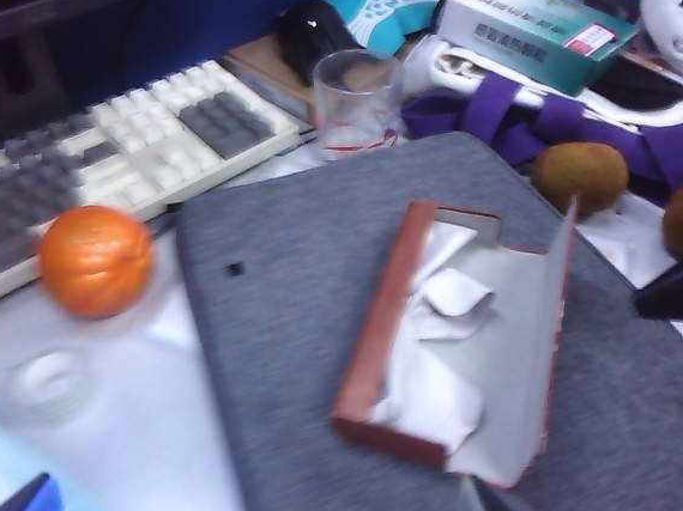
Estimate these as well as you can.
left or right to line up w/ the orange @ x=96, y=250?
Left
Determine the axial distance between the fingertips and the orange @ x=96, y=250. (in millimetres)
250 millimetres
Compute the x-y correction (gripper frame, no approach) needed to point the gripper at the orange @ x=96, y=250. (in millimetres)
Left: 132 millimetres; down: 85 millimetres
